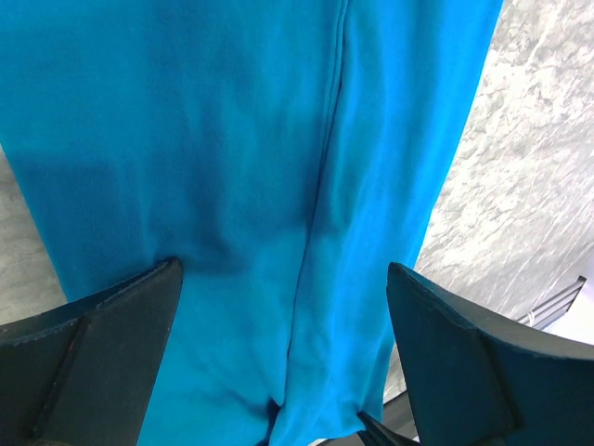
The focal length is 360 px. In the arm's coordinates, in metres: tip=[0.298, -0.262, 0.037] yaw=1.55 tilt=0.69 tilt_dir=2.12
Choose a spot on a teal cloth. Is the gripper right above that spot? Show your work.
Teal cloth: at (266, 143)
Where the gripper would land: (254, 242)
Error right in the picture ≈ 0.007 m
Error up in the picture ≈ 0.045 m
Picture right, in the arm's axes = (cos(yaw), sin(yaw)) = (cos(1.55), sin(1.55)) = (0.021, 1.000)
Picture up, in the arm's axes = (-sin(yaw), cos(yaw)) = (-1.000, 0.021)
Move = error right × picture right + error up × picture up = 0.007 × (0.021, 1.000) + 0.045 × (-1.000, 0.021) = (-0.045, 0.008) m
Target = tip + move = (0.298, -0.262) + (-0.045, 0.008) = (0.253, -0.254) m
Distance to move = √((-0.045)² + 0.008²) = 0.046 m
Lined up (within 0.02 m)? 0.046 ≥ 0.02, so no
